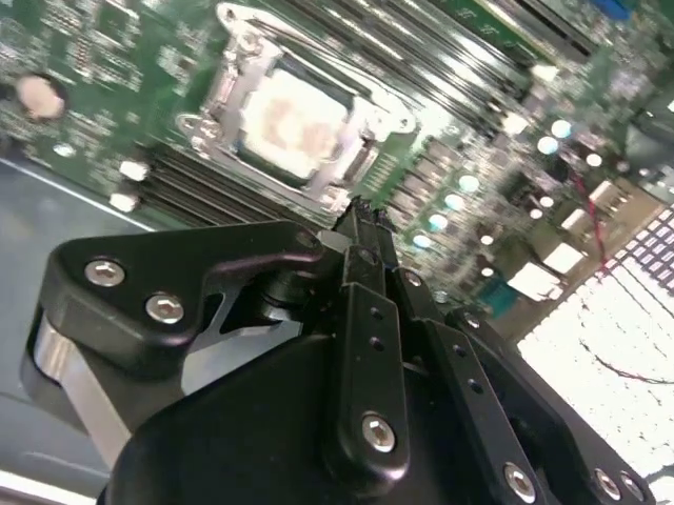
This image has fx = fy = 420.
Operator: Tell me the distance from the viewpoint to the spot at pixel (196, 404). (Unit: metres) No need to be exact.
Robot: 0.06m
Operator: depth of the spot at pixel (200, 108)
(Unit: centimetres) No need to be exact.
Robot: 21cm
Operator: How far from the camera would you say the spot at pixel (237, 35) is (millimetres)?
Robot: 185mm
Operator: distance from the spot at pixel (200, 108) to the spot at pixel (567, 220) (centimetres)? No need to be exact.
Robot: 20cm
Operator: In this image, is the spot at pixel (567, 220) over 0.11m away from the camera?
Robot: yes
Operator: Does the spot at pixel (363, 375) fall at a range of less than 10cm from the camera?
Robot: yes
